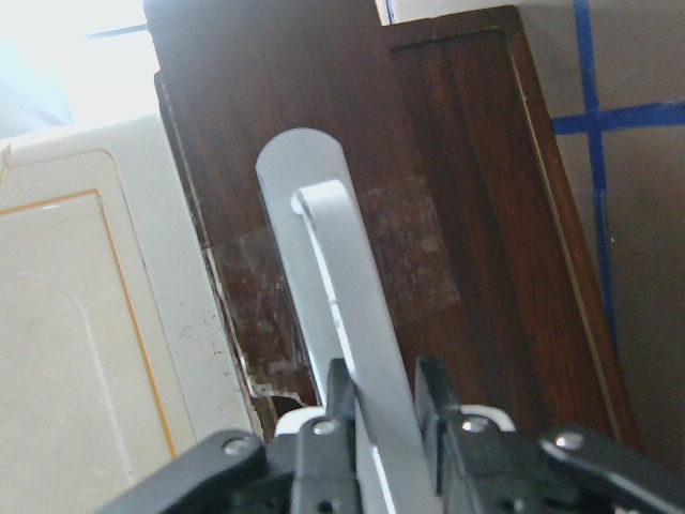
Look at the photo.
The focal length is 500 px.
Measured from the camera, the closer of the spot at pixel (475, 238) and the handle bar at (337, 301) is the handle bar at (337, 301).
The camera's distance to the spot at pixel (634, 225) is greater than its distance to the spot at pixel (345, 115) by 0.075 metres.
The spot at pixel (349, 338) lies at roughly 0.137 metres from the camera.
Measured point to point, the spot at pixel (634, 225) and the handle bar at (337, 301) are 0.187 metres apart.
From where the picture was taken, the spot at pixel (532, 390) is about 0.278 metres away.
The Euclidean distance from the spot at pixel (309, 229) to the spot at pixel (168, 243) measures 0.135 metres.
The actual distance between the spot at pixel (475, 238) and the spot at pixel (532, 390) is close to 0.090 metres.
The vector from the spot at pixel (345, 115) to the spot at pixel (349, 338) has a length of 0.082 metres.
